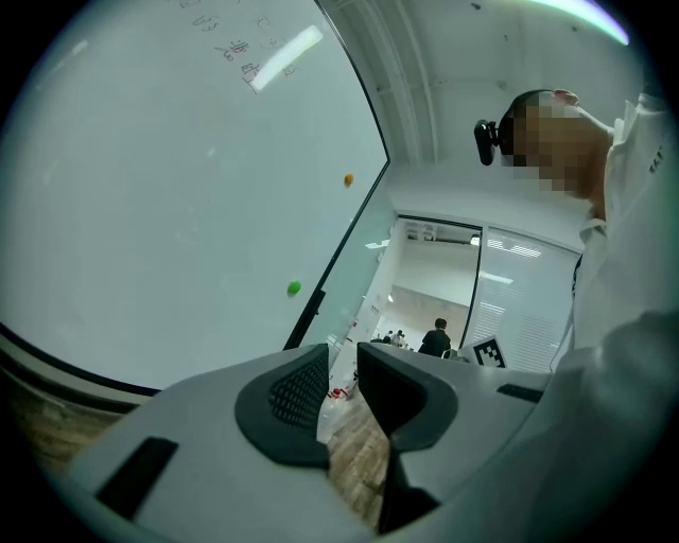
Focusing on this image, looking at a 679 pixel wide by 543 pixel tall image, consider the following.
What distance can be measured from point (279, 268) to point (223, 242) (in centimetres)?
12.1

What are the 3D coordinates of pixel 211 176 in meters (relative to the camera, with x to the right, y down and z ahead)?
(-0.185, -0.131, 0.177)

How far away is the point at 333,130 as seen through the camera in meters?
0.33

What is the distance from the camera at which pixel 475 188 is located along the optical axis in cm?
133.6

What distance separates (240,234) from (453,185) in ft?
6.92

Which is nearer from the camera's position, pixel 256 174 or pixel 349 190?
pixel 256 174

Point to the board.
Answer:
(160, 213)

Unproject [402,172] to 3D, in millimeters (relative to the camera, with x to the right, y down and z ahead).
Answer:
(843, -1265, 1874)

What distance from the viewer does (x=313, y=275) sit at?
0.40 metres

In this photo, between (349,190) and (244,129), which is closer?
(244,129)

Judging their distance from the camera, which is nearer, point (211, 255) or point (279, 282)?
point (211, 255)

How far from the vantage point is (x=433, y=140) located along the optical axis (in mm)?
1466

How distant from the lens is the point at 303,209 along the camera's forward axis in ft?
1.07

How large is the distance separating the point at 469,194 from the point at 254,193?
2000mm

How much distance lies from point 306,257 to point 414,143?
2169mm

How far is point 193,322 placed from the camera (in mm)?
196

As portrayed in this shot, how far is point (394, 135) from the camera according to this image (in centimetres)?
166.8

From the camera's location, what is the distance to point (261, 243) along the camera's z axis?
0.889ft
